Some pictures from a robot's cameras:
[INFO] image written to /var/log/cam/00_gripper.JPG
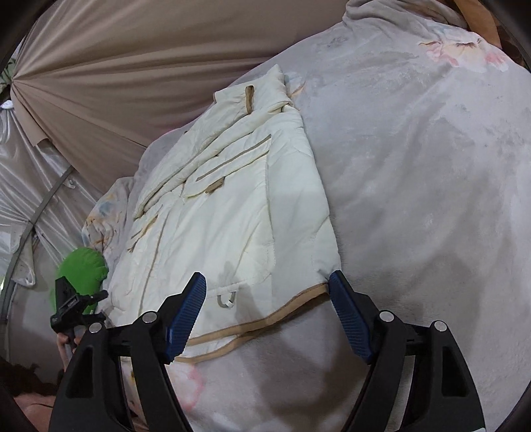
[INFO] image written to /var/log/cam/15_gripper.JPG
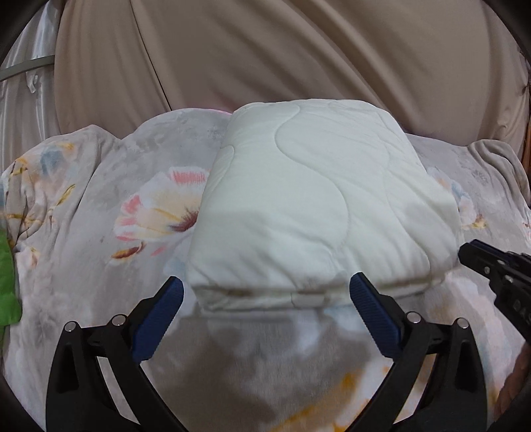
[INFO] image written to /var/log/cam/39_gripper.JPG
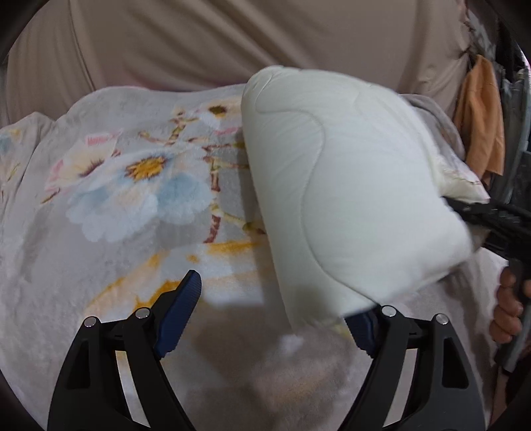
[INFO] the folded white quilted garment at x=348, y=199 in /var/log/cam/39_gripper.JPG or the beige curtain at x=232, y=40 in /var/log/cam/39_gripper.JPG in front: folded white quilted garment
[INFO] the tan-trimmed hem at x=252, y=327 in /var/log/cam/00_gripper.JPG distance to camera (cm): 12.4
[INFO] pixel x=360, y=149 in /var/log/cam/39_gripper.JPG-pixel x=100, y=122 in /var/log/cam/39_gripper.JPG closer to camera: pixel x=360, y=149 in /var/log/cam/39_gripper.JPG
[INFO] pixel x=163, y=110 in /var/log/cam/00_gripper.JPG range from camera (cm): 62.3
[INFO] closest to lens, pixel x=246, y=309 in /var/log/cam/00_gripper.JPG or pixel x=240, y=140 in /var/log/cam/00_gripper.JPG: pixel x=246, y=309 in /var/log/cam/00_gripper.JPG
